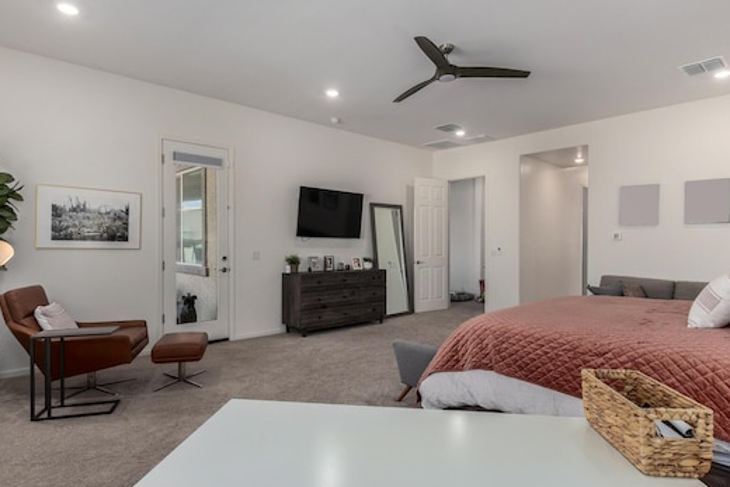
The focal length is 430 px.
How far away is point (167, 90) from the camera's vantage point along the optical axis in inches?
189

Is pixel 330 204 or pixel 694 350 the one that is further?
pixel 330 204

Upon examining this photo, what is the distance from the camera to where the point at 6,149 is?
378cm

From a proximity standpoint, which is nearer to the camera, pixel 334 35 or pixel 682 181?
pixel 334 35

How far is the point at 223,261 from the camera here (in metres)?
5.24

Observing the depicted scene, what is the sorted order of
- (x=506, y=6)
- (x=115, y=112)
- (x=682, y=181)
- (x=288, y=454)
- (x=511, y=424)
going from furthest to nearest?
(x=682, y=181), (x=115, y=112), (x=506, y=6), (x=511, y=424), (x=288, y=454)

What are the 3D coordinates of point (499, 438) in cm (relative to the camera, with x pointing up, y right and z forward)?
(-46, 32, 103)

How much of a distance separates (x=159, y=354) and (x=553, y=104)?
506 centimetres

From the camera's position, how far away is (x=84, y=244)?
422 centimetres

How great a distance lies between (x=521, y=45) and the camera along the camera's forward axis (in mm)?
3759

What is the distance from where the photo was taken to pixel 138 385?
11.8 ft

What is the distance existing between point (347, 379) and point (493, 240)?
4211mm

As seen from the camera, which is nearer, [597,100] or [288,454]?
[288,454]

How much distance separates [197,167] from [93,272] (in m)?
1.61

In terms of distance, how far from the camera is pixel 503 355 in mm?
2470

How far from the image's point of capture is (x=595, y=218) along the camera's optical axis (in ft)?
19.7

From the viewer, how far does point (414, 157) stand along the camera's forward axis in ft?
25.3

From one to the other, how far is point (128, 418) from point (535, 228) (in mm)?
6376

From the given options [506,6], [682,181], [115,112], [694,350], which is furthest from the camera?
[682,181]

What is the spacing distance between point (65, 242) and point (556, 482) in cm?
462

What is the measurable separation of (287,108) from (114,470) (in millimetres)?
4403

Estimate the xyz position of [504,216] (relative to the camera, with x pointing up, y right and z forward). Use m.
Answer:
(0.43, 2.23, 7.01)

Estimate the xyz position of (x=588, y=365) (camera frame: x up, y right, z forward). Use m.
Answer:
(-0.61, 1.11, 2.19)
